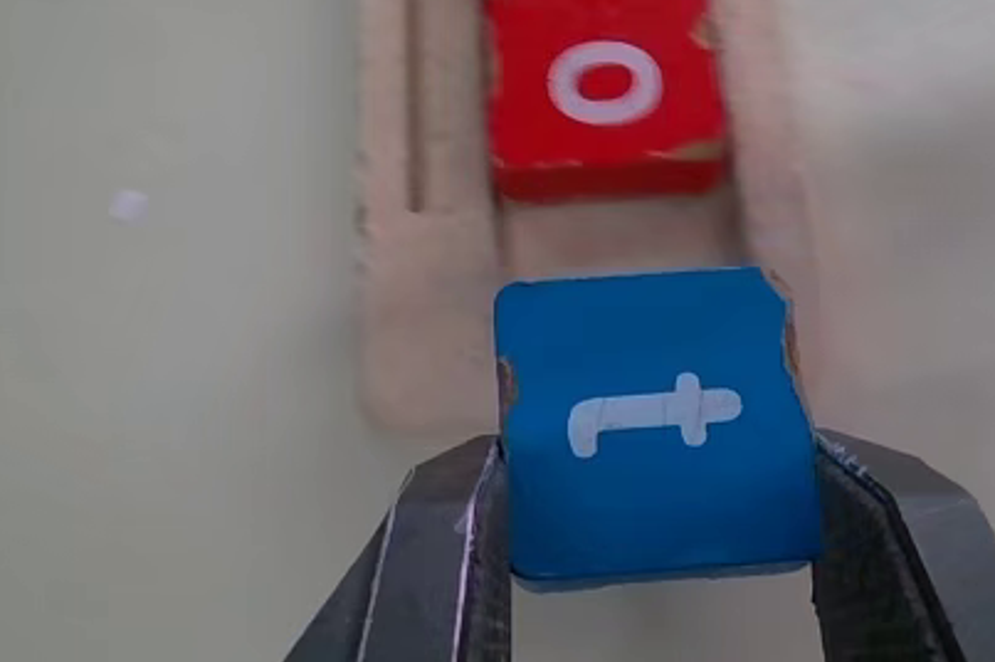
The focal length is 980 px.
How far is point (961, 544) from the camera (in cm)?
7.1
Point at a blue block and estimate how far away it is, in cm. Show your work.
Location: (657, 433)
Endpoints: (505, 439), (805, 417)
Size in pixels = √((805 - 505)² + (439 - 417)²) = 301 px
Physical size ≈ 3.0 cm
Distance = focal length × physical size / size in pixels = 980 × 3.0 / 301 = 9.8 cm
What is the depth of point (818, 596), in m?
0.094
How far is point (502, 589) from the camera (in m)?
0.084
